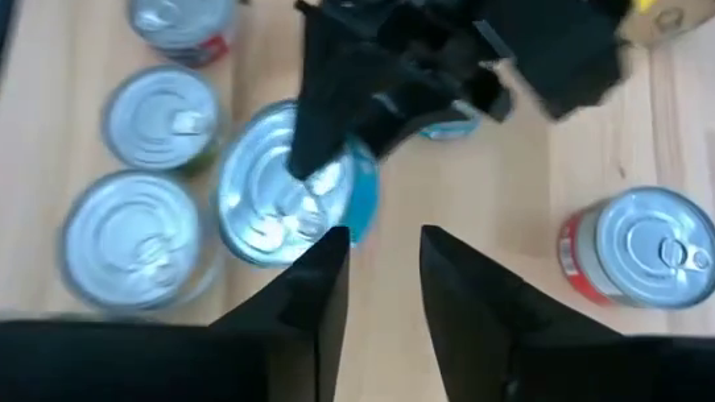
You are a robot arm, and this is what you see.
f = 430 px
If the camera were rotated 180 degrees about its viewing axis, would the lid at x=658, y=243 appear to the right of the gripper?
No

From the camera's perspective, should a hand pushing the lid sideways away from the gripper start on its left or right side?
Left

